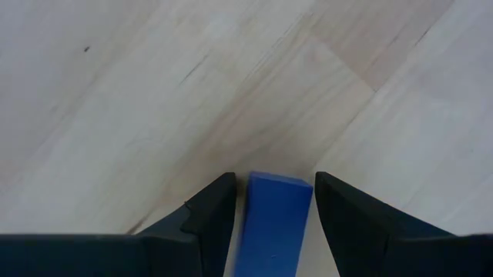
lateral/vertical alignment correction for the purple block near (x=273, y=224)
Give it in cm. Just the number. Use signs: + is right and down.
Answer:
0.0, 1.3
